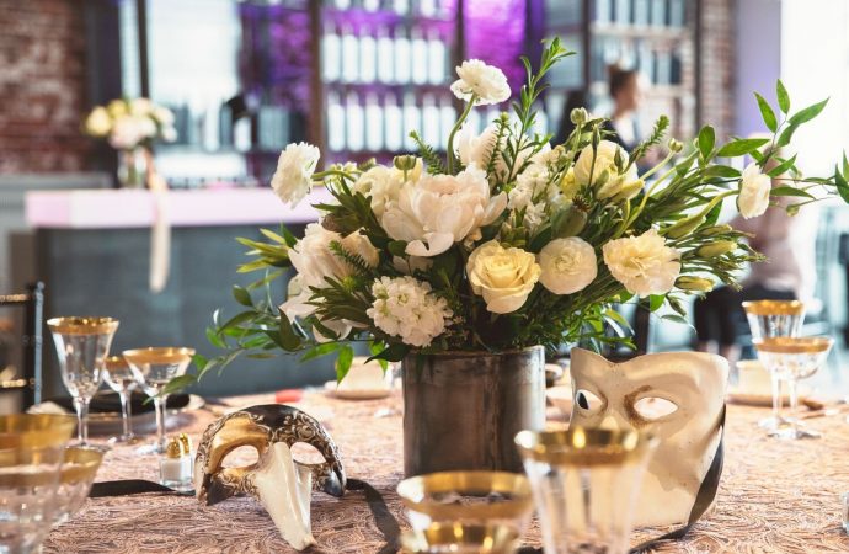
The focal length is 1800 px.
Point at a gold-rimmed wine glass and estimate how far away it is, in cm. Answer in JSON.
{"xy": [774, 328], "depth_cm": 246.3}
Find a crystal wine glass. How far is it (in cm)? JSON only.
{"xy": [83, 360], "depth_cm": 229.8}
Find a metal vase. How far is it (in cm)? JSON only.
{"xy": [470, 409], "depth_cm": 188.7}
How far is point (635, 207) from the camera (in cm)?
189.3
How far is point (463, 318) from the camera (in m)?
1.867
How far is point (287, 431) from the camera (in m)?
1.983
